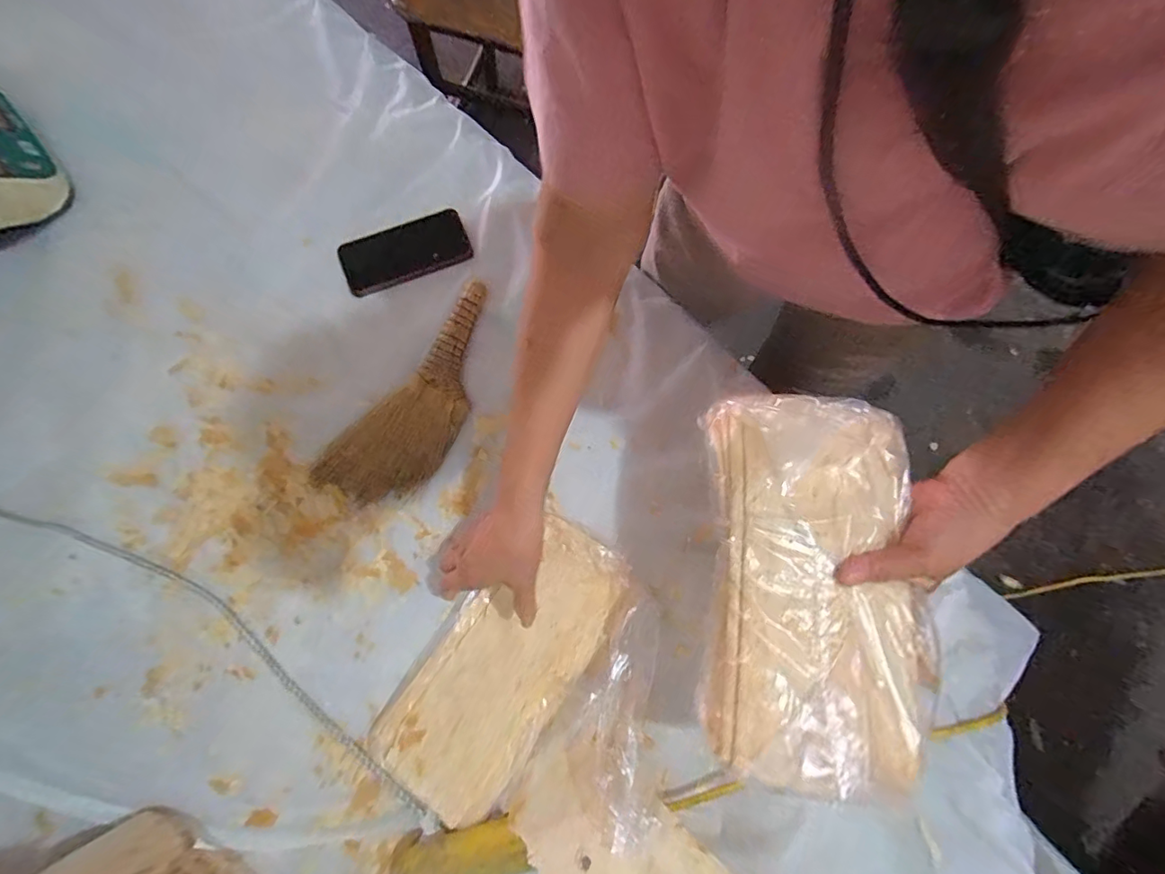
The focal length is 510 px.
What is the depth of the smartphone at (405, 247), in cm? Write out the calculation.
Opposite edges: (343, 273), (466, 232)
True size across the line of sight ≈ 17.1 cm
Size in the image = √((466 − 343)² + (273 − 232)²) = 130 px
Distance = focal length × true size / size in the image = 510 × 17.1 / 130 = 67.1 cm
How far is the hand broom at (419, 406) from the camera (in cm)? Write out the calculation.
Opposite edges: (485, 284), (311, 483)
True size across the line of sight ≈ 31.8 cm
Size in the image = √((485 − 311)² + (483 − 284)²) = 264 px
Distance = focal length × true size / size in the image = 510 × 31.8 / 264 = 61.4 cm
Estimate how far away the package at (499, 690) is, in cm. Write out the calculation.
Opposite edges: (597, 539), (414, 798)
True size across the line of sight ≈ 34.2 cm
Size in the image = √((597 − 414)² + (798 − 539)²) = 317 px
Distance = focal length × true size / size in the image = 510 × 34.2 / 317 = 55.0 cm
